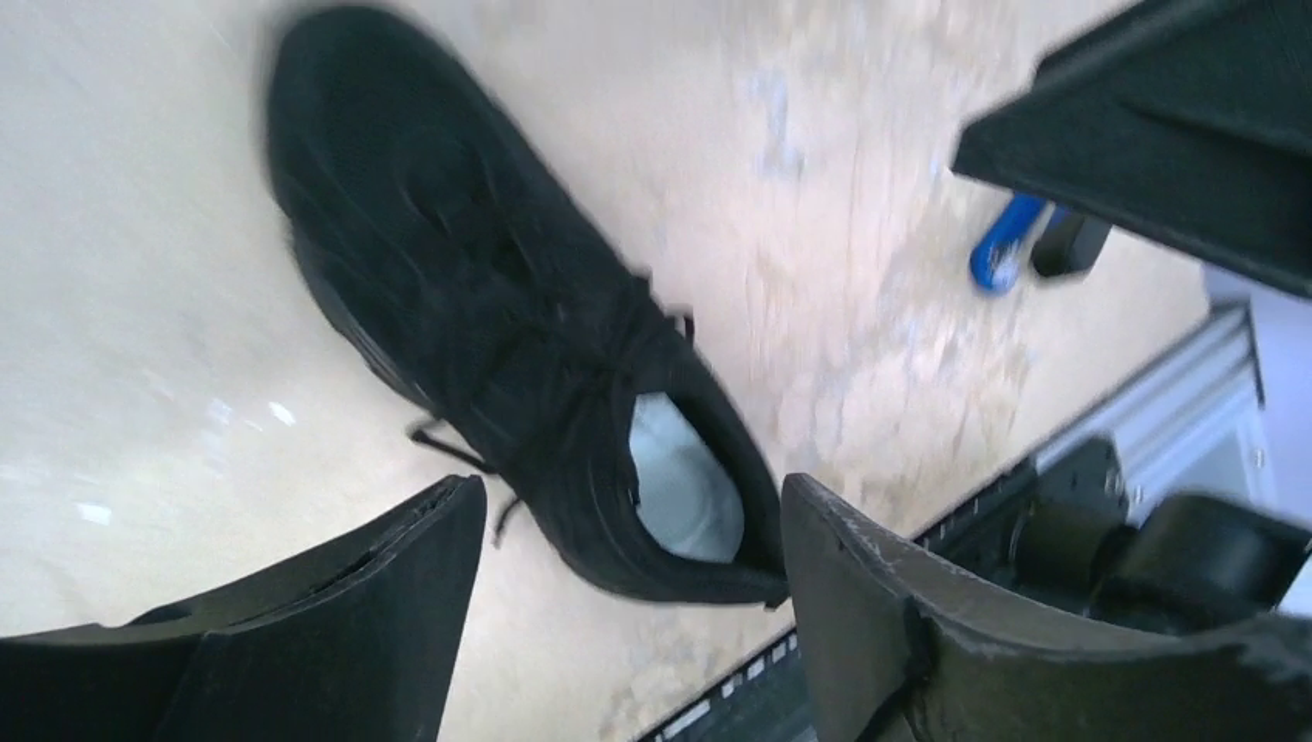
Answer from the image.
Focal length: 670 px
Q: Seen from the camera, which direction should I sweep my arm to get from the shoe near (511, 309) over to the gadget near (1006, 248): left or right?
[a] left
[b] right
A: [b]
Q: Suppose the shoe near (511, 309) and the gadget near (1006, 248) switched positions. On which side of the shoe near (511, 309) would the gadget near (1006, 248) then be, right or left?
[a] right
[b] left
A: [b]
